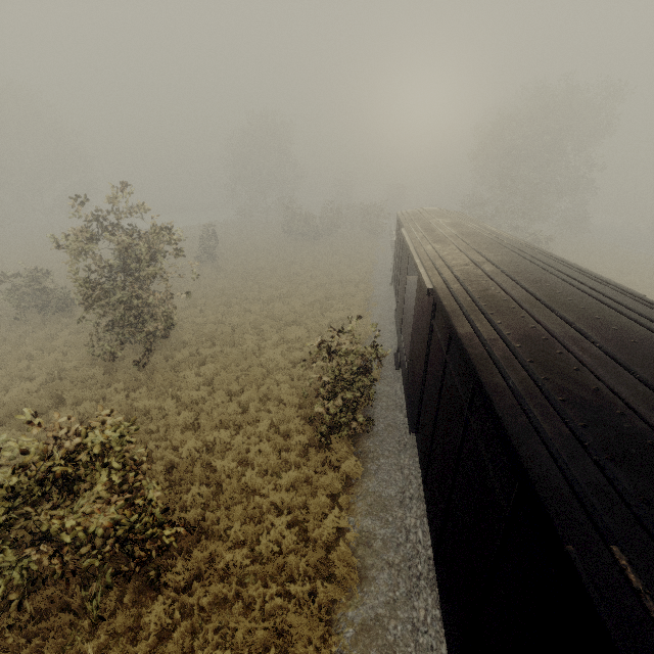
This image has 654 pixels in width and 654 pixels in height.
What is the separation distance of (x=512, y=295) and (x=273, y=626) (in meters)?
7.11

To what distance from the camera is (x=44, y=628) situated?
5.92m

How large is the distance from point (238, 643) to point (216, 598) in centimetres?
99

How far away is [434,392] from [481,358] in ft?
7.31

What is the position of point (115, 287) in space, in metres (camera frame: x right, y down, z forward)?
(-7.98, -1.49, 12.36)

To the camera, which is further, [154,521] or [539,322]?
[154,521]

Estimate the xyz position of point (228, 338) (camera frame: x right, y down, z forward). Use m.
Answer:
(-4.58, 0.55, 15.19)

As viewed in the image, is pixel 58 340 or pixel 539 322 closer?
pixel 539 322

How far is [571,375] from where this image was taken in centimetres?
318

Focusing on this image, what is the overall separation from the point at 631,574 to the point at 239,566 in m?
7.17

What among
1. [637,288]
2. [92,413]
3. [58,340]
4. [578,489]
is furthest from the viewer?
[637,288]

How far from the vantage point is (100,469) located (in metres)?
5.70

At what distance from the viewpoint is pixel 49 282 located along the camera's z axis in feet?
57.9

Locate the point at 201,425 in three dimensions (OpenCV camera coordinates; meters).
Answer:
(-3.80, 2.99, 9.92)

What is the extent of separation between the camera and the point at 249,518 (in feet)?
25.6

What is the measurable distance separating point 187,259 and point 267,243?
953 cm

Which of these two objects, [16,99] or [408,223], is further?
[16,99]

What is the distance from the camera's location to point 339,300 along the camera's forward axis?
66.7ft

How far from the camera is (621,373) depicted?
122 inches

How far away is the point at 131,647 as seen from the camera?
5426mm

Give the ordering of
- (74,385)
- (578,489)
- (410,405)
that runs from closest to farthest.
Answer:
(578,489) → (410,405) → (74,385)
